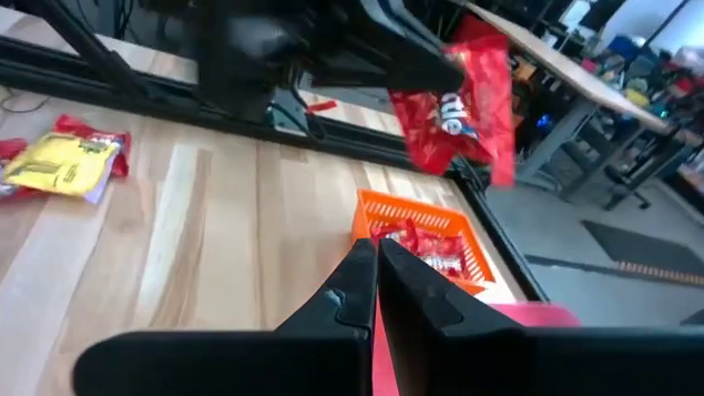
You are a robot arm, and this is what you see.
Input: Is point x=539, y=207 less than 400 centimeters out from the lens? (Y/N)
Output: Y
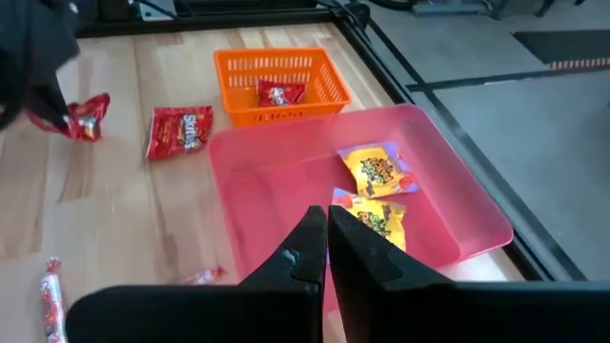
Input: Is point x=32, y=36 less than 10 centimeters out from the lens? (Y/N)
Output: N
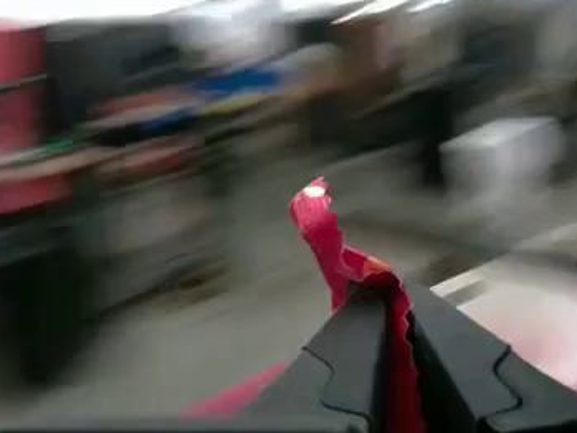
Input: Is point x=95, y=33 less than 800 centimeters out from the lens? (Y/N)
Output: Y
